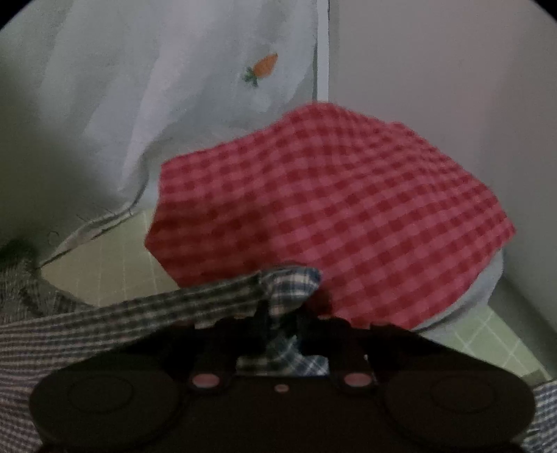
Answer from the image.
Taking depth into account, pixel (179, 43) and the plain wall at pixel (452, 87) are 31.7 cm apart.
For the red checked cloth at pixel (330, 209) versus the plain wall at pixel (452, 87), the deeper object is the plain wall.
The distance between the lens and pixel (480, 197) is 16.8 cm.
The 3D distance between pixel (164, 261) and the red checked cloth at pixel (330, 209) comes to 11.7 cm.
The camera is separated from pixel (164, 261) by 16.6 cm.
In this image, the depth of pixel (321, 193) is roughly 16.9 cm.
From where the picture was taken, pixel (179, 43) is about 21.0 cm away.
